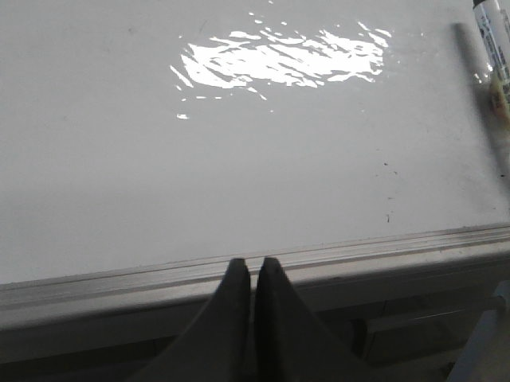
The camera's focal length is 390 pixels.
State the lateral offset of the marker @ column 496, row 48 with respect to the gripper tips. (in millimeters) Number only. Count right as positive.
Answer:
+147
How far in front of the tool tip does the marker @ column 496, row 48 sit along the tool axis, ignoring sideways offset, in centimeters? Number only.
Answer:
15.1
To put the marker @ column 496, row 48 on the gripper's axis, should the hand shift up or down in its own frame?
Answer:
up
